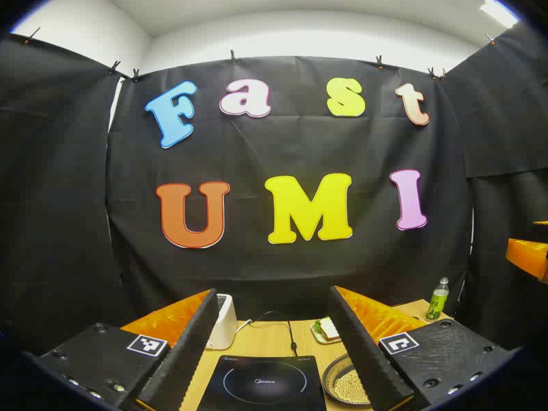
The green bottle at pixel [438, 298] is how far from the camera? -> 21.1in.
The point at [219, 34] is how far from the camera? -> 39.8in.
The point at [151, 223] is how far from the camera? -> 32.1in.
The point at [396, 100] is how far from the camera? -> 35.9in.
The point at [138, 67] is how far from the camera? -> 38.0in.
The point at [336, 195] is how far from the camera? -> 34.5in.
